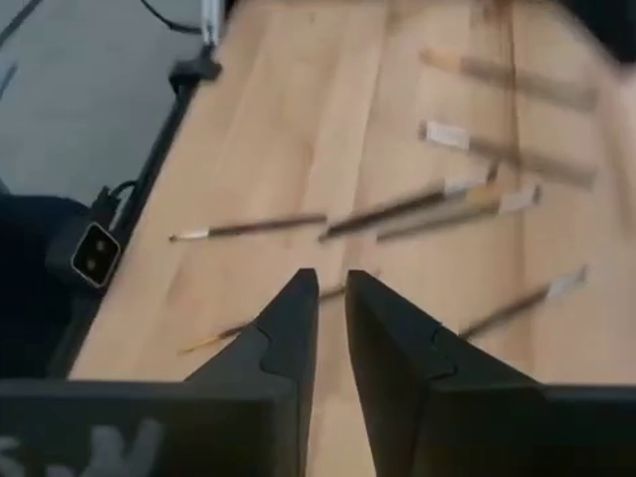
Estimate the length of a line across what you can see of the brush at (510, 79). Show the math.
Real size ≈ 17.2 cm
Opposite edges: (421, 56), (595, 101)
Apparent size = √((595 - 421)² + (101 - 56)²) = 180 px
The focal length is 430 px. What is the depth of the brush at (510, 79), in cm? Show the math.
Distance from the camera = focal length · real size / apparent size = 430 · 17.2 / 180 = 41.1 cm
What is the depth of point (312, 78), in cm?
46.7
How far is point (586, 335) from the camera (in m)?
0.29
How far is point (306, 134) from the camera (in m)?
0.43
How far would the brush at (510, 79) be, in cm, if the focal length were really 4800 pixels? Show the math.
Distance from the camera = focal length · real size / apparent size = 4800 · 17.2 / 180 = 458.7 cm
